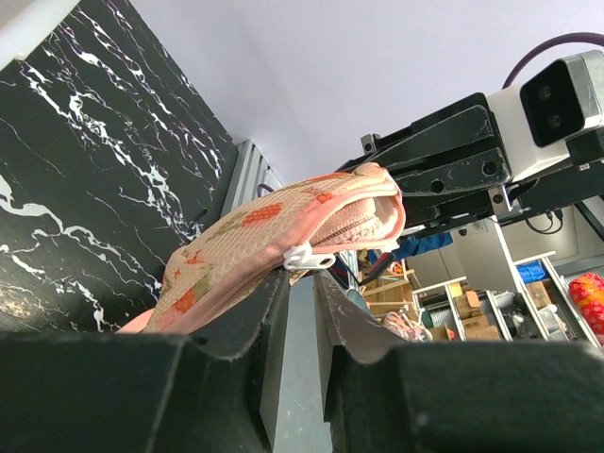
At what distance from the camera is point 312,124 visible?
29.08 inches

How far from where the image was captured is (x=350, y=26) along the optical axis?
612mm

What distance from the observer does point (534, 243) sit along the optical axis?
13.572 feet

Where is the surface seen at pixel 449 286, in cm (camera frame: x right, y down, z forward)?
(166.9, 64.4, 418.2)

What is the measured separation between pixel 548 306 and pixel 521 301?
246 millimetres

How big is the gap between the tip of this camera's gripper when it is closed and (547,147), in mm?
183

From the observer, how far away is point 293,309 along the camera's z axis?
66.8 cm

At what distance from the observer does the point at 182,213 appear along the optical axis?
18.99 inches

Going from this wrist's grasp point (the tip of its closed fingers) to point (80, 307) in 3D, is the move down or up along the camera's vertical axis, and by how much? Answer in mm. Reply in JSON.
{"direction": "down", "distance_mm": 47}

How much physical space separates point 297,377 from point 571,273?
4256mm

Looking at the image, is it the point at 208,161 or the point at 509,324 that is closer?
the point at 208,161

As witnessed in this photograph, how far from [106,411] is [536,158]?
0.262 m

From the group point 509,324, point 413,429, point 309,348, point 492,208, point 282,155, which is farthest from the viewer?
point 509,324

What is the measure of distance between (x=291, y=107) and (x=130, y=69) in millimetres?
307

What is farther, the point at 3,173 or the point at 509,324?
the point at 509,324

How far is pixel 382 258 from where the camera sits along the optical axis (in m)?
1.114

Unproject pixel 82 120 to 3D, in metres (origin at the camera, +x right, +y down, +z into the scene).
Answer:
(-0.233, -0.116, 0.385)

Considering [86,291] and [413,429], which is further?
[86,291]

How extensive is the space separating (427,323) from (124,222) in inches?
165.21

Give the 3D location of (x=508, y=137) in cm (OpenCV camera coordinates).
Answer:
(13.2, -6.0, 23.5)

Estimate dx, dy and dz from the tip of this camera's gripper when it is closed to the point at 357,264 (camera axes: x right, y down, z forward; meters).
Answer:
(0.189, 0.102, 1.135)

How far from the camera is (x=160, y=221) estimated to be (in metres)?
0.440

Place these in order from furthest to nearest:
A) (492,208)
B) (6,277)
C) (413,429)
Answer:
(6,277)
(492,208)
(413,429)

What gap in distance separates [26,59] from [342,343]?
42.8cm

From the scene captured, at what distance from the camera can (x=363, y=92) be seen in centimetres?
69.1

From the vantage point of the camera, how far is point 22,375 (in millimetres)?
32

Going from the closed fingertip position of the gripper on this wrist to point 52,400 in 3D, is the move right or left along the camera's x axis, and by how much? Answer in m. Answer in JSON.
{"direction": "left", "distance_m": 0.019}
